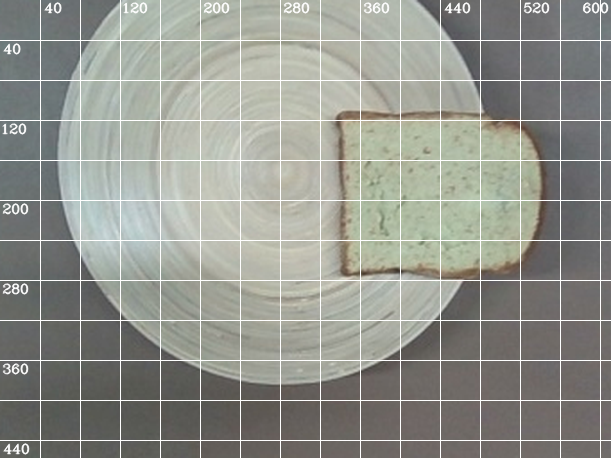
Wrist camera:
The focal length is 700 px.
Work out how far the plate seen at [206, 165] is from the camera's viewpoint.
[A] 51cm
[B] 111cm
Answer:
A
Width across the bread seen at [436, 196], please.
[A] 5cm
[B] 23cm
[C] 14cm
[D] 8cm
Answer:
C
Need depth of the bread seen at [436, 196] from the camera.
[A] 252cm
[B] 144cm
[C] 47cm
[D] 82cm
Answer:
C
